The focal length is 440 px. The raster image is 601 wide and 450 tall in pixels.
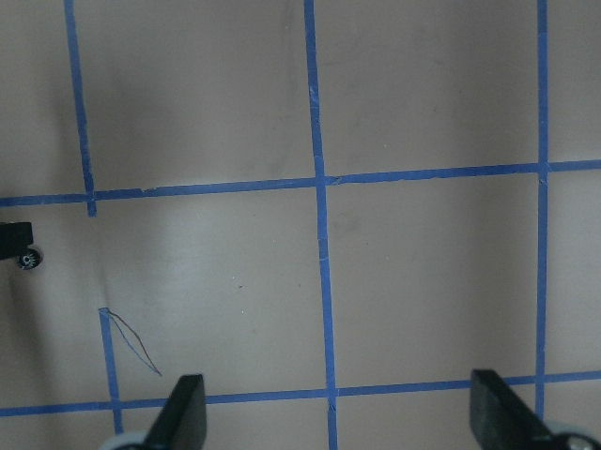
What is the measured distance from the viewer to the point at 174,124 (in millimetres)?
456

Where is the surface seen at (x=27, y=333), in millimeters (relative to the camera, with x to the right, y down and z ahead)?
(-307, 121, 486)

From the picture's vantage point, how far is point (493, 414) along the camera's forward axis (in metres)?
0.13

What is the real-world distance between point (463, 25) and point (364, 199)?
203 mm

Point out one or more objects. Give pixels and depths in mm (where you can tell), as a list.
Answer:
- counter (432, 281): 482 mm
- thin pen scribble (137, 338): 487 mm
- black block (12, 234): 354 mm
- small dark bearing gear (30, 260)

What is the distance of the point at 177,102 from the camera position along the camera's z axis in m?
0.45

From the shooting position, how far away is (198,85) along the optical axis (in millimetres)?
452

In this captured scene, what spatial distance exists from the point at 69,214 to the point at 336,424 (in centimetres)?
37.8

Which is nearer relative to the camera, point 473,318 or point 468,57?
point 468,57

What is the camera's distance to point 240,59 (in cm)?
44.8

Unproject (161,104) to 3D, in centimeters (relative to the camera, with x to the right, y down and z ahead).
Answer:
(-14.7, -12.5, 45.4)

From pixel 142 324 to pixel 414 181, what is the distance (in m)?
0.34

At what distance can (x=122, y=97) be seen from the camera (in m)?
0.45

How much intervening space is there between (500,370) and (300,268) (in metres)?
0.26

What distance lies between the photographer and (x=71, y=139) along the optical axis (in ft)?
1.50

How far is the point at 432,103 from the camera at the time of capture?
0.46 metres

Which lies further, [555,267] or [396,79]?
[555,267]
